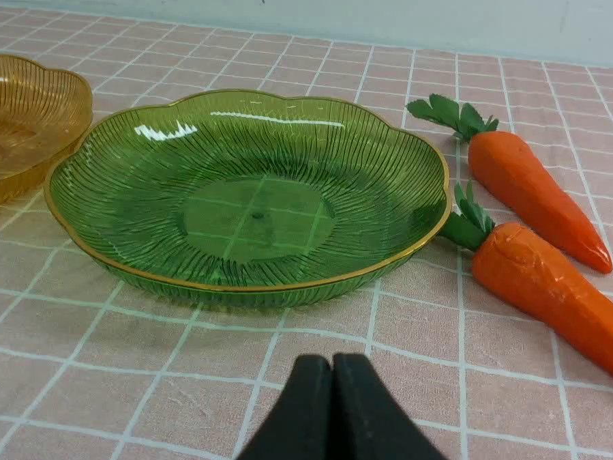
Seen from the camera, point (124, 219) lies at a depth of 40.1 centimetres.
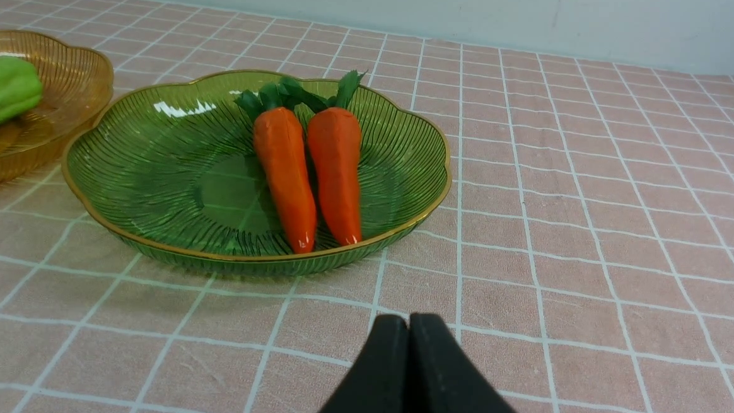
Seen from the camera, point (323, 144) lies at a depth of 40.8 centimetres.
